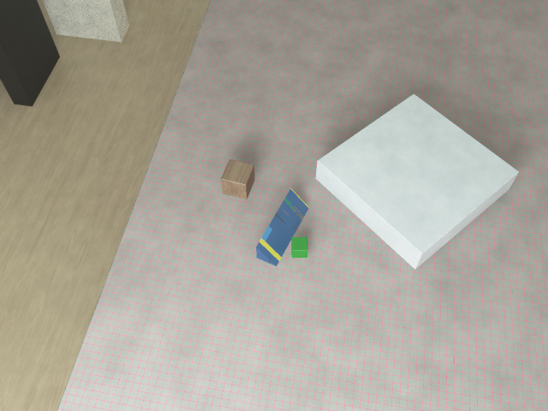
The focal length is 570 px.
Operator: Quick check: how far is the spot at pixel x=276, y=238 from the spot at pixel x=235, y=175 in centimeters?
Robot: 13.9
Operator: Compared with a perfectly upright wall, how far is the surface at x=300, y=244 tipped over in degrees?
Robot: 90
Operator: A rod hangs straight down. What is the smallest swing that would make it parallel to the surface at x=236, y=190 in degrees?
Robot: 0
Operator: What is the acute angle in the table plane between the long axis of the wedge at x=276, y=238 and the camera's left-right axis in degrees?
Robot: 63
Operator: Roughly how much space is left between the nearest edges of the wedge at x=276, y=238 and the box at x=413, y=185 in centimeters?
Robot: 5.3
